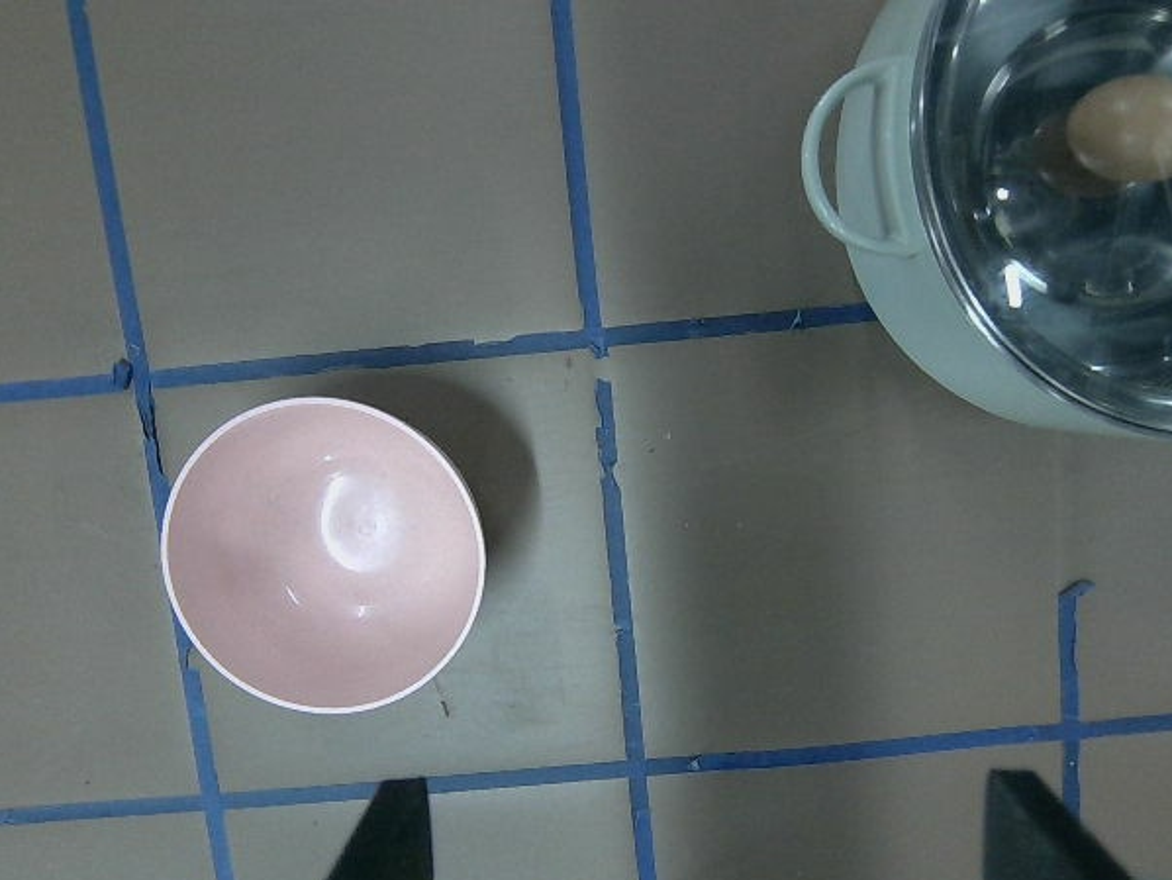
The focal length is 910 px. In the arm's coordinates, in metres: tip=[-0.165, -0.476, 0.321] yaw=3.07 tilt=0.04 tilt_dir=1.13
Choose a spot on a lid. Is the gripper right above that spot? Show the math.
Lid: pixel (1088, 224)
Where the gripper would land: (663, 494)
Error right in the image ≈ 0.191 m
Error up in the image ≈ 0.130 m
Image right, in the arm's axes = (cos(yaw), sin(yaw)) = (cos(3.07), sin(3.07)) = (-0.997, 0.072)
Image up, in the arm's axes = (-sin(yaw), cos(yaw)) = (-0.072, -0.997)
Move = error right × image right + error up × image up = 0.191 × (-0.997, 0.072) + 0.130 × (-0.072, -0.997) = (-0.200, -0.116) m
Target = tip + move = (-0.165, -0.476) + (-0.200, -0.116) = (-0.365, -0.592) m
Length of the move = √((-0.200)² + (-0.116)²) = 0.231 m
Lined up (within 0.02 m)? 0.231 ≥ 0.02, so no
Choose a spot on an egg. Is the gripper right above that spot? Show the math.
Egg: pixel (1137, 128)
Where the gripper would land: (663, 494)
Error right in the image ≈ 0.193 m
Error up in the image ≈ 0.163 m
Image right, in the arm's axes = (cos(yaw), sin(yaw)) = (cos(3.07), sin(3.07)) = (-0.997, 0.072)
Image up, in the arm's axes = (-sin(yaw), cos(yaw)) = (-0.072, -0.997)
Move = error right × image right + error up × image up = 0.193 × (-0.997, 0.072) + 0.163 × (-0.072, -0.997) = (-0.204, -0.149) m
Target = tip + move = (-0.165, -0.476) + (-0.204, -0.149) = (-0.369, -0.625) m
Length of the move = √((-0.204)² + (-0.149)²) = 0.253 m
Lined up (within 0.02 m)? 0.253 ≥ 0.02, so no
